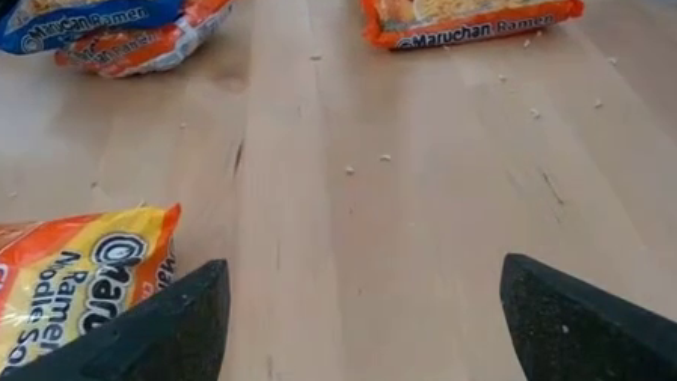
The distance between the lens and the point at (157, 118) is 324 millimeters.
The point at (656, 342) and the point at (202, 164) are 254 millimeters apart.
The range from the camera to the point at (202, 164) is 287 millimeters.
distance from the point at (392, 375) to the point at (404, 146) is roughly 134 millimeters
